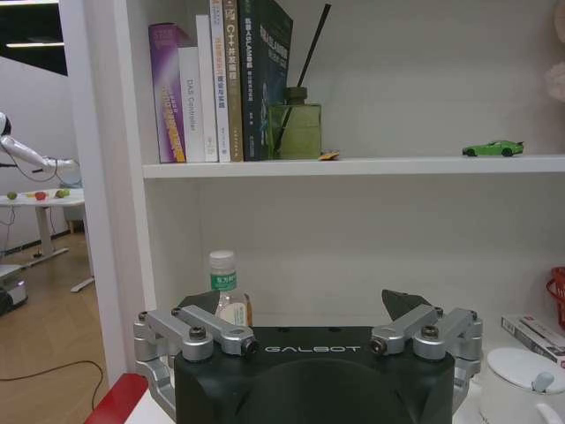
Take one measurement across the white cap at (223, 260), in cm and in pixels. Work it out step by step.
Real size ≈ 3.8 cm
Opposite edges: (209, 260), (234, 260)
Apparent size = 234 - 209 = 25 px
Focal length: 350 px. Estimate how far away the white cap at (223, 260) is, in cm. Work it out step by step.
Distance from the camera = focal length * real size / apparent size = 350 * 3.8 / 25 = 53.2 cm
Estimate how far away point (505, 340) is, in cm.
64.7
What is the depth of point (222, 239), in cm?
75.1
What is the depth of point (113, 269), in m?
0.787
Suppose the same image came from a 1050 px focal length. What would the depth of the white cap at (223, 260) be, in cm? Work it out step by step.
Distance from the camera = focal length * real size / apparent size = 1050 * 3.8 / 25 = 159.6 cm
